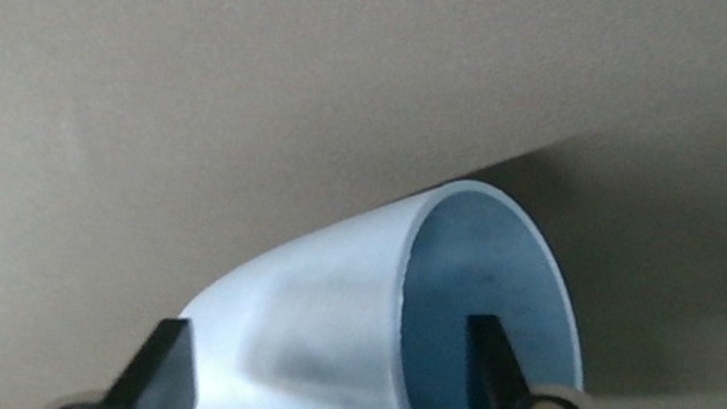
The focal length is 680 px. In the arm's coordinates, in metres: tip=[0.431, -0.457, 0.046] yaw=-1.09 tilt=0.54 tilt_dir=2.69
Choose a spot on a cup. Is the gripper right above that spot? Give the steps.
Cup: at (369, 366)
Spot straight below the gripper: (331, 375)
Offset right in the image ≈ 0.018 m
Offset up in the image ≈ 0.023 m
Image right, in the arm's axes = (cos(yaw), sin(yaw)) = (cos(-1.09), sin(-1.09)) = (0.462, -0.887)
Image up, in the arm's axes = (-sin(yaw), cos(yaw)) = (0.887, 0.462)
Move = offset right · image right + offset up · image up = 0.018 · (0.462, -0.887) + 0.023 · (0.887, 0.462) = (0.029, -0.005) m
New position = tip + move = (0.431, -0.457) + (0.029, -0.005) = (0.460, -0.462) m
Distance to move = √(0.029² + (-0.005)²) = 0.029 m
Lined up (within 0.02 m)? 0.029 ≥ 0.02, so no
